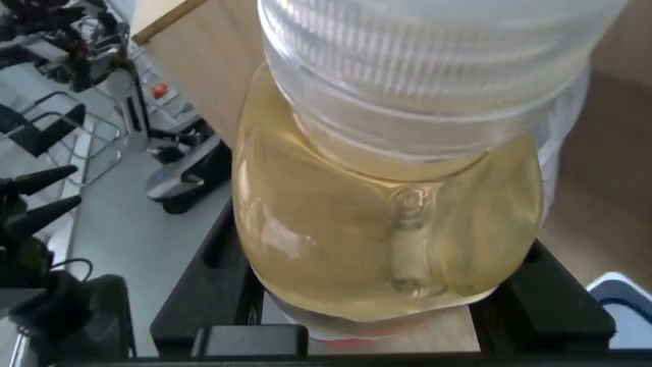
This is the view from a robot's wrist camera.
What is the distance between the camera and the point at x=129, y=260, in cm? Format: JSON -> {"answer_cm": 175.5}
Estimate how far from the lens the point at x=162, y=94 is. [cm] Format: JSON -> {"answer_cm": 280.7}
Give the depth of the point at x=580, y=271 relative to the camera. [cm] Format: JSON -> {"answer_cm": 30.4}
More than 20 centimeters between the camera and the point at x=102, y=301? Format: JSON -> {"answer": true}
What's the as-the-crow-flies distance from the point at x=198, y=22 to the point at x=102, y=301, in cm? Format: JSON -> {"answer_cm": 47.7}
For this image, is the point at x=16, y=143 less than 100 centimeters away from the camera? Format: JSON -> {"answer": false}
